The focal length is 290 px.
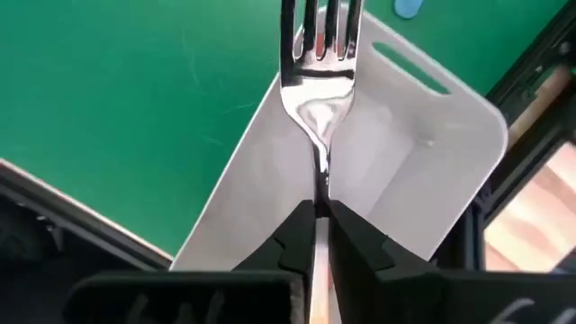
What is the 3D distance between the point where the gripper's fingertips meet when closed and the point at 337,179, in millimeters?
145

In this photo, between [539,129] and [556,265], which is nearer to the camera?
[539,129]

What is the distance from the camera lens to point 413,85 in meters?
0.236

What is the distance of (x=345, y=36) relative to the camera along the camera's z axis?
92mm

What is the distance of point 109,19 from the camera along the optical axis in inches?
7.98

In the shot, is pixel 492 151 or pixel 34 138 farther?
pixel 34 138

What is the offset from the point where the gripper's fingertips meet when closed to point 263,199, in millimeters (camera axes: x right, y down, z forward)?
(-34, 12, 138)

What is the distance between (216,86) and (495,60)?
0.234 metres

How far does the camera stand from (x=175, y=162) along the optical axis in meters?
0.233

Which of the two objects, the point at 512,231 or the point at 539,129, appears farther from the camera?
the point at 512,231

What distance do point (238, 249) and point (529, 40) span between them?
1.009 feet

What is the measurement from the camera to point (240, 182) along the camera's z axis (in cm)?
24.1

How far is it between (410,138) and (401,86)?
0.146ft

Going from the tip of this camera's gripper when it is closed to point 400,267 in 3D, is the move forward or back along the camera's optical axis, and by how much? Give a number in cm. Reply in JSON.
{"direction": "back", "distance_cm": 4.9}

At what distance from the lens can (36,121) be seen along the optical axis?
213 mm

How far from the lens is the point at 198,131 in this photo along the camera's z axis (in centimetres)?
23.0

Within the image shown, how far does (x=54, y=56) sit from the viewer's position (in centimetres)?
20.4

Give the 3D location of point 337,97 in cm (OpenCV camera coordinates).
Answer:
(1.5, -2.1, 9.6)

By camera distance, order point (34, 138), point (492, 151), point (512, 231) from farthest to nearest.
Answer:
point (512, 231)
point (34, 138)
point (492, 151)

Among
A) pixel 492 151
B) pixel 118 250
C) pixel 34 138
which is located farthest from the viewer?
pixel 118 250

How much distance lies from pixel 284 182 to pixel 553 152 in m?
0.238

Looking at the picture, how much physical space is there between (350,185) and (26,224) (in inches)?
10.79

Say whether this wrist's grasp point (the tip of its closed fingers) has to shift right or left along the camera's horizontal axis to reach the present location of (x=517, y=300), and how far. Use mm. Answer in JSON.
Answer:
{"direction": "right", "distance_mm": 16}

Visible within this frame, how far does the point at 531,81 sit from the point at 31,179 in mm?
406

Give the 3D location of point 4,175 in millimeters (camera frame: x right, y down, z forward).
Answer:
(-214, 9, 216)

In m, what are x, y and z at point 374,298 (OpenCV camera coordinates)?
(0.018, 0.029, 0.063)

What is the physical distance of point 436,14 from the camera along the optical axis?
0.231 metres
